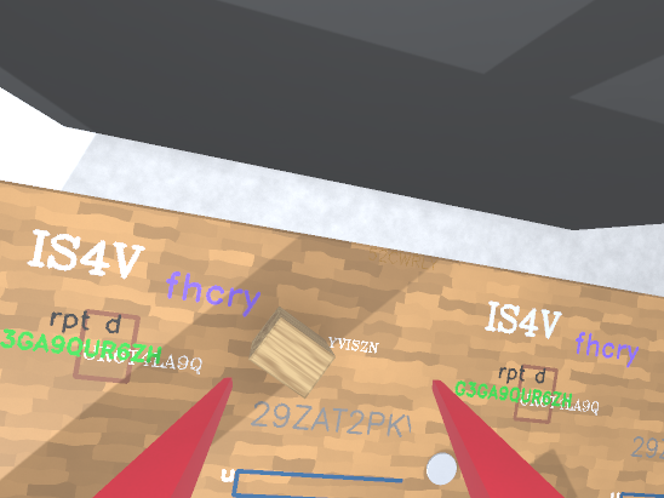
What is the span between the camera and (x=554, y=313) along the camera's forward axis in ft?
0.940

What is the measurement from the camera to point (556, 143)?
24.57 inches

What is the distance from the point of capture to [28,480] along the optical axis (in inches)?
8.75

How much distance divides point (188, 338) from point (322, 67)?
1.372ft

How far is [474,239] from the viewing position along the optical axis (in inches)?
50.28

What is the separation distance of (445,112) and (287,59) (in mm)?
256

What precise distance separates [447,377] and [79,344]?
255mm

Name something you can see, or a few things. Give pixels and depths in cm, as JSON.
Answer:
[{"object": "block", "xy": [291, 353], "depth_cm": 20.5}, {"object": "coin", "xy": [441, 468], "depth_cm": 26.7}]

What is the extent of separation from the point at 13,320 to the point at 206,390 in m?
0.125

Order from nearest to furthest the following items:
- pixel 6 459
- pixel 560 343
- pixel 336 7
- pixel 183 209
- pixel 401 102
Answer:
pixel 6 459 → pixel 560 343 → pixel 336 7 → pixel 401 102 → pixel 183 209

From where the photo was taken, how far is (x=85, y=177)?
1.068 meters

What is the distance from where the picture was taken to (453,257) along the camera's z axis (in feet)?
4.144

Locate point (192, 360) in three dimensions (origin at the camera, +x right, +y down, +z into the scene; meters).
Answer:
(-0.094, 0.075, 0.240)

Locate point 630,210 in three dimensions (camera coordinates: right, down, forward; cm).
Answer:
(79.1, -10.2, 95.4)

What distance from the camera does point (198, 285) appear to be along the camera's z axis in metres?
0.241

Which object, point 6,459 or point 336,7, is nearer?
point 6,459

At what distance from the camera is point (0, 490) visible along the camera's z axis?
22.0cm

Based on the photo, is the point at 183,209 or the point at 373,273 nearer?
the point at 373,273
